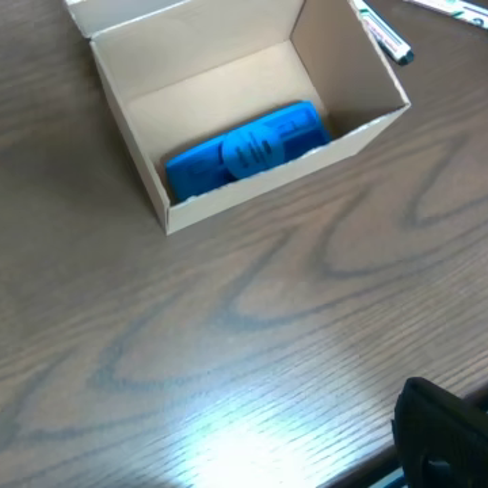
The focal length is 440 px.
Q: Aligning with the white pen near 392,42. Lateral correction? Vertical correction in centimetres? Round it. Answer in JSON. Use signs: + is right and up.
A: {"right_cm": 19, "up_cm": 6}
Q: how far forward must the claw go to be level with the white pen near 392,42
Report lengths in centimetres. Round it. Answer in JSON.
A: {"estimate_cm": 39}
